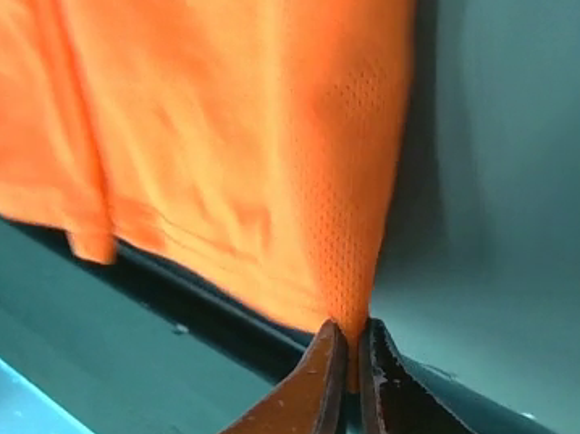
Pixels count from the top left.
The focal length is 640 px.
(1) closer one? the spot at (88, 166) / the orange t-shirt seen at (180, 63)
A. the spot at (88, 166)
B. the orange t-shirt seen at (180, 63)
Solution: B. the orange t-shirt seen at (180, 63)
(2) am i right that the spot at (396, 336) is further from camera than the spot at (391, 129)
A. No
B. Yes
Solution: B. Yes
(3) Estimate depth: the spot at (390, 263).
A. 10 cm
B. 15 cm
C. 24 cm
D. 7 cm
Solution: B. 15 cm
(4) Checking: how far is the spot at (41, 194) from my camera right now?
A. 12 cm
B. 23 cm
C. 6 cm
Solution: B. 23 cm
(5) Estimate, in the real 3D scene, the distance from the orange t-shirt seen at (180, 63) to the spot at (390, 263).
A. 4 cm
B. 7 cm
Solution: B. 7 cm
(6) How far does the camera sit from the spot at (23, 215)?
A. 11 cm
B. 24 cm
Solution: B. 24 cm
(7) How far from the camera would you say the spot at (4, 158) is?
A. 23 cm
B. 11 cm
Solution: A. 23 cm
